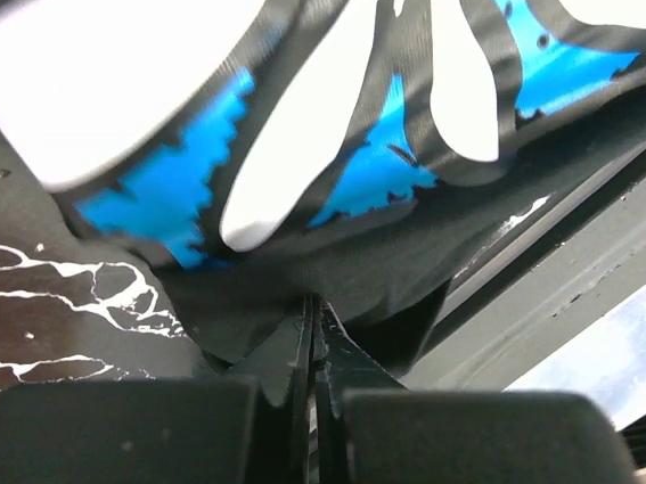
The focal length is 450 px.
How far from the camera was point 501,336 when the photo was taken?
0.927ft

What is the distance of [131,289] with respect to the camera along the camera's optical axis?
155 millimetres

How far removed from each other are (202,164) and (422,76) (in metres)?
0.062

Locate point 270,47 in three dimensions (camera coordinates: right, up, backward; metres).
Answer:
(-0.012, 0.044, -0.100)

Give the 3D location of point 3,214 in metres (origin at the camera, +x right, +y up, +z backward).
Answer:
(-0.089, 0.008, -0.123)

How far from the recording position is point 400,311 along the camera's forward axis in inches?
7.09

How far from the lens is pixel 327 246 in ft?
0.480

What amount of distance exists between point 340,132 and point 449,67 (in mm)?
34

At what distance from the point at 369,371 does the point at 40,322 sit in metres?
0.124

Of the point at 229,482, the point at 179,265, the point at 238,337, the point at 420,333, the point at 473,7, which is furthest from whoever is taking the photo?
the point at 420,333

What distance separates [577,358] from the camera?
35.9cm

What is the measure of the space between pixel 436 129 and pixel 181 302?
0.324 feet

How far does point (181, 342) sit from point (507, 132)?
145 millimetres

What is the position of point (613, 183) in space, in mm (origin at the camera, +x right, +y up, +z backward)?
(152, 30, -233)

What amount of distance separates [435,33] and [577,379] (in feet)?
1.278

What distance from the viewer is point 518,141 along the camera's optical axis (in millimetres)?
140

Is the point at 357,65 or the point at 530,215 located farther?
the point at 530,215

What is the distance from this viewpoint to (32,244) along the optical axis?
5.15 inches

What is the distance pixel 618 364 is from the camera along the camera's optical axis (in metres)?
0.416

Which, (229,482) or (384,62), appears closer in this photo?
(229,482)

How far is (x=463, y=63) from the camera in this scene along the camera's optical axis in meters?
0.120

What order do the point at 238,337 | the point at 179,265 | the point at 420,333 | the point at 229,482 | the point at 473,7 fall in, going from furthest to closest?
1. the point at 420,333
2. the point at 238,337
3. the point at 179,265
4. the point at 473,7
5. the point at 229,482

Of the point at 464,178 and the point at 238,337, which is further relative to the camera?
the point at 238,337
